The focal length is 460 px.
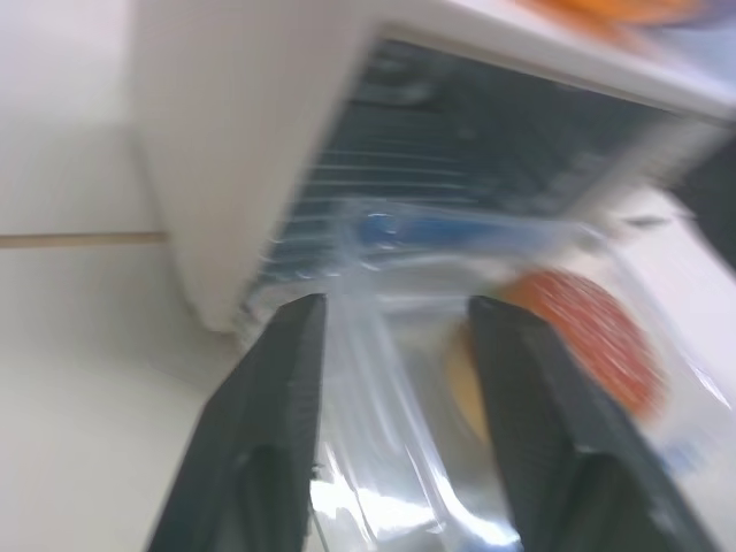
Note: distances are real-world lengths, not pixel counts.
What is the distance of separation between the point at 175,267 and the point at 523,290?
15.6 cm

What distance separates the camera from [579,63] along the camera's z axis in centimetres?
12.9

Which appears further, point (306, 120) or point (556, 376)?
point (306, 120)

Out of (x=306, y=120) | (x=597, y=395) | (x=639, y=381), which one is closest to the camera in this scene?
(x=597, y=395)

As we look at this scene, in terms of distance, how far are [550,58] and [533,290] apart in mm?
95

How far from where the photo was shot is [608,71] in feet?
0.460

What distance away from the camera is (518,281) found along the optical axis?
19.6 cm

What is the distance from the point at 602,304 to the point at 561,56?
10.8 cm

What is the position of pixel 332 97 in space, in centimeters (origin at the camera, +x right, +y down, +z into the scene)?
(-0.8, -4.1, 10.3)

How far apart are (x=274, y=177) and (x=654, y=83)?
0.461 ft

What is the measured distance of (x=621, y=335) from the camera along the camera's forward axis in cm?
18.6

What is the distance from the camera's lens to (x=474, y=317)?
88mm

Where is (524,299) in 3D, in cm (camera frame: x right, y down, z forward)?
(6.4, 0.9, 18.6)

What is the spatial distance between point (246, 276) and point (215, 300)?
30 mm

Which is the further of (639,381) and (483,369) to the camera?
(639,381)

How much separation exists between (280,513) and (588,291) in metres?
0.170

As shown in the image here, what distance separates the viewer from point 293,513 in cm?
6.2

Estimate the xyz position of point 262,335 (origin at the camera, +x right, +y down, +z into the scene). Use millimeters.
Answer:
(-17, 9, 74)

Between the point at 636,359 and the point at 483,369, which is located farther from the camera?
the point at 636,359

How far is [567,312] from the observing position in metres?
0.185

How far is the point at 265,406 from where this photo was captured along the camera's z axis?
6.0 centimetres

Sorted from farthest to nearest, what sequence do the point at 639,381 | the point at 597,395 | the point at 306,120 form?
the point at 639,381 → the point at 306,120 → the point at 597,395

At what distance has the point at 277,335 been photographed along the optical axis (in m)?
0.073
